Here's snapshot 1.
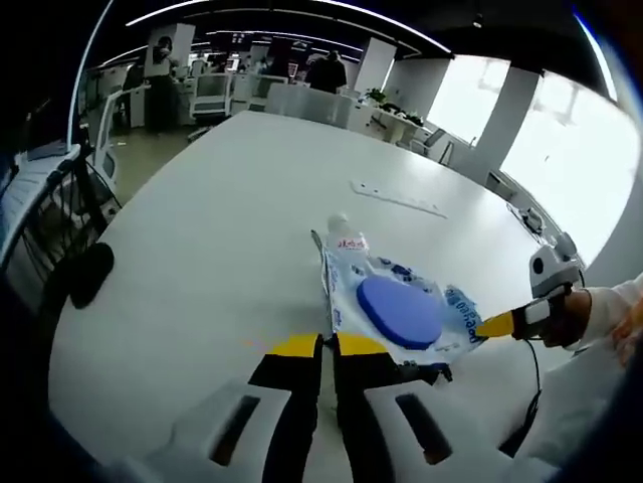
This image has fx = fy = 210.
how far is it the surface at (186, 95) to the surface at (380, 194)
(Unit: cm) 327.5 centimeters
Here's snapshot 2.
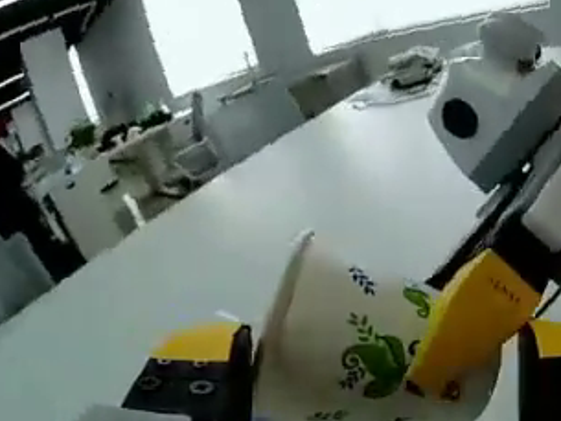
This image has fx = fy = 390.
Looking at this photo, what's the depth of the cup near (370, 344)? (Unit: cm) 11.0 centimeters
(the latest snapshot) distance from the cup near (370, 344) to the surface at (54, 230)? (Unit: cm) 310.6 centimeters
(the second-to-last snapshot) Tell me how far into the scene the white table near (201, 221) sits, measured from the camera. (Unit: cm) 28.3 centimeters
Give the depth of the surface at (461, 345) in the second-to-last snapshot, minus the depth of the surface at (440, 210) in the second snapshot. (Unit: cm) -42.0 centimeters
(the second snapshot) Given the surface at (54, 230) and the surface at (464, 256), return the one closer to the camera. the surface at (464, 256)
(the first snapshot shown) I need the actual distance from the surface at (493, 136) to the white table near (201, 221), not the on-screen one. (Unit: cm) 341.6 centimeters
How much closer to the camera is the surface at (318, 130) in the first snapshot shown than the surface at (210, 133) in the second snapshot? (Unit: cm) 71.8 centimeters
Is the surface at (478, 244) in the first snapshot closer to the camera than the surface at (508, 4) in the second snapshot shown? yes
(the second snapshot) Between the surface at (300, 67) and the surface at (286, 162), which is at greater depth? the surface at (300, 67)
